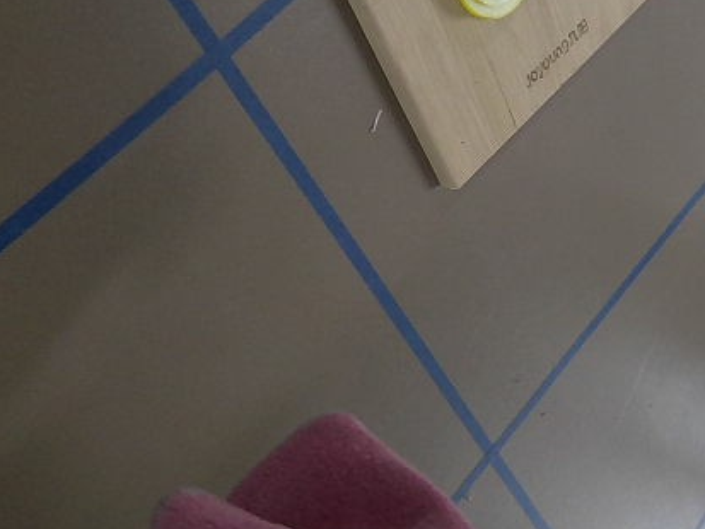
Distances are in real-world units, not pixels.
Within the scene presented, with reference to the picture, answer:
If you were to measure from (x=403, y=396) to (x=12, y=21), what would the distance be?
342 millimetres

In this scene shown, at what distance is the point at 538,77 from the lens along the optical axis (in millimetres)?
527

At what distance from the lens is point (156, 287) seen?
419 millimetres

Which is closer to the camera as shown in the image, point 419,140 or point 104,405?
point 104,405

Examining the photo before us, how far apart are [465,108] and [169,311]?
21.9 centimetres

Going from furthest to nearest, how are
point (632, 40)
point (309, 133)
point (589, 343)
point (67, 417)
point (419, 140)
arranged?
1. point (589, 343)
2. point (632, 40)
3. point (419, 140)
4. point (309, 133)
5. point (67, 417)

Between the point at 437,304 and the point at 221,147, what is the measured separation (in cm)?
20.5

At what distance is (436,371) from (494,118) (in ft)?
0.601

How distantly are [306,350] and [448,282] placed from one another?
0.118 m

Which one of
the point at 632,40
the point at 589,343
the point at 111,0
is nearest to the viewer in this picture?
the point at 111,0

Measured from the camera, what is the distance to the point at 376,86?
0.468 meters

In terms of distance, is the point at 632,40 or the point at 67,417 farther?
the point at 632,40

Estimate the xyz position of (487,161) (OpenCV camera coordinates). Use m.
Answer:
(0.093, -0.071, 0.542)

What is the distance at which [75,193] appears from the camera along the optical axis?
0.380 m

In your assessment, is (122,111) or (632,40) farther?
(632,40)

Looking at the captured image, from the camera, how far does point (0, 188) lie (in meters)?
0.360

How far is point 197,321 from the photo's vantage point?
0.440 metres

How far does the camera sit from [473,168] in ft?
1.687

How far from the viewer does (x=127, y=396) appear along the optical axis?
0.428 meters

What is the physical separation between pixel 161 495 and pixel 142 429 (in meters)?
0.046

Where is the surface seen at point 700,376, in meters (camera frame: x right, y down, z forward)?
(0.359, 0.115, 0.814)

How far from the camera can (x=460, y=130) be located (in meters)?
0.497

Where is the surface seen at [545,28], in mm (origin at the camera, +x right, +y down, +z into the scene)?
(128, -157, 518)
